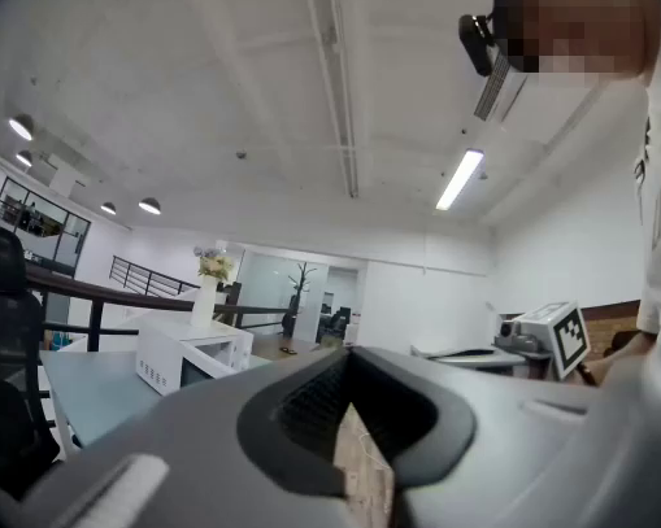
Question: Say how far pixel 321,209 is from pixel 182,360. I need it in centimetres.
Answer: Around 357.0 cm, point to point.

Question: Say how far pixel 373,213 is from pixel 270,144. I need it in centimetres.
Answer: Around 222.3 cm, point to point.

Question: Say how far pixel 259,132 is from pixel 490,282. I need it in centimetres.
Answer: Around 485.9 cm, point to point.

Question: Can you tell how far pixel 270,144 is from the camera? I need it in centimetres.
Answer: Pixel 270,144 sits about 283.8 cm away.

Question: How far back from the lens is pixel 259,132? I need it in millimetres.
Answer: Roughly 2589 mm from the viewpoint.

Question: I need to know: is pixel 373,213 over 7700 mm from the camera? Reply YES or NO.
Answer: NO

